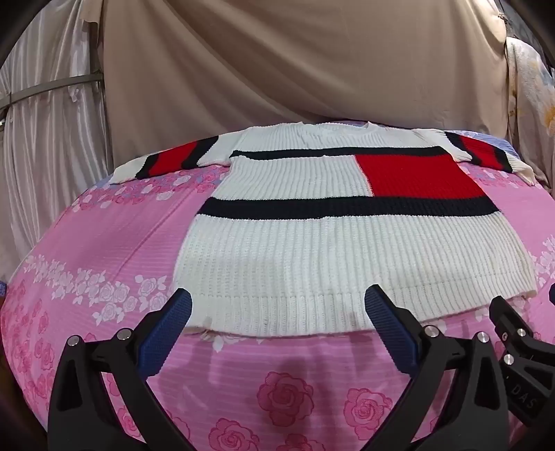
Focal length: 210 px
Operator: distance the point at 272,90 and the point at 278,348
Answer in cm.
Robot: 59 cm
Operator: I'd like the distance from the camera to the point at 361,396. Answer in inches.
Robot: 4 in
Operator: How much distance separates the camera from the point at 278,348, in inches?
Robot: 5 in
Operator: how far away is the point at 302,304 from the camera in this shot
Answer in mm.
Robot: 161 mm
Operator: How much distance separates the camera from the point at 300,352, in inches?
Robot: 5 in
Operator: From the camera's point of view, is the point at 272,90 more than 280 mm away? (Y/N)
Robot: Y
